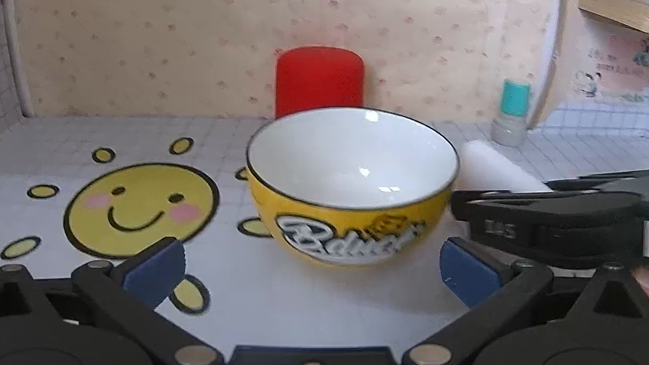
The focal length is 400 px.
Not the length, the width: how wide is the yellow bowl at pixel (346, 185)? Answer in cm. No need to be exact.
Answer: About 9 cm
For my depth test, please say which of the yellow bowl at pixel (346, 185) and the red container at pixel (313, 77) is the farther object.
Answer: The red container
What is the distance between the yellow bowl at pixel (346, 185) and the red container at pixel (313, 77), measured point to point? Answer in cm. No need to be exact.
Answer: About 11 cm
